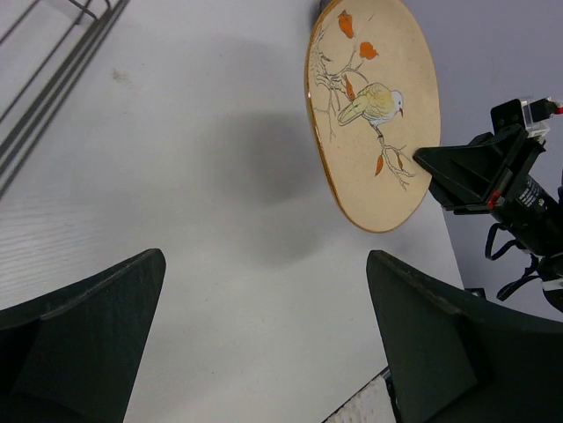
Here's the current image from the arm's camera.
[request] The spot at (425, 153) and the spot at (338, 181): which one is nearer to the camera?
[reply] The spot at (338, 181).
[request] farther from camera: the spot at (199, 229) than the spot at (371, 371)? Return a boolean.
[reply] False
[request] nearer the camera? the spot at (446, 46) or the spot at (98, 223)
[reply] The spot at (98, 223).
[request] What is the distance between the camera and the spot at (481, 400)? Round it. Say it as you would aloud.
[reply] Seven centimetres.
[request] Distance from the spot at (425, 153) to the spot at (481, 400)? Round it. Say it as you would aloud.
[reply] Thirty centimetres.
